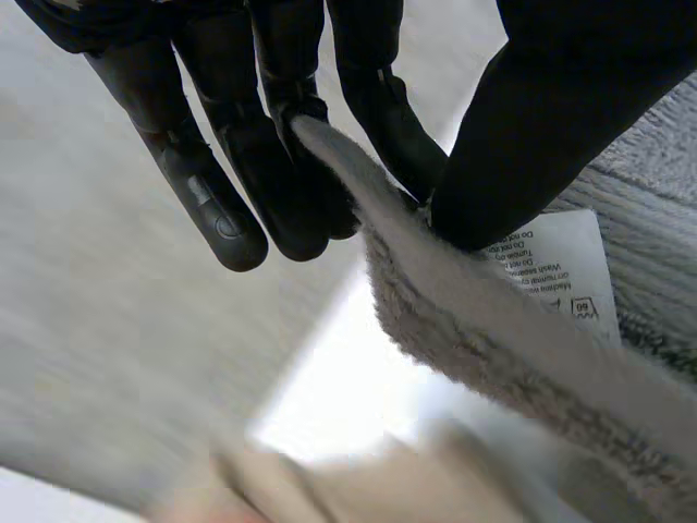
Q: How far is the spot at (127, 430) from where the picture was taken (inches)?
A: 19
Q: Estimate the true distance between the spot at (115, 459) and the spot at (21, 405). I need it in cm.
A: 12
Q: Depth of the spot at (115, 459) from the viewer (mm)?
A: 494
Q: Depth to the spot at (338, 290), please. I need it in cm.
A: 55
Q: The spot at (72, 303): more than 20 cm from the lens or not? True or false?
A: true
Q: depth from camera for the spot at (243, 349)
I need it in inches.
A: 21
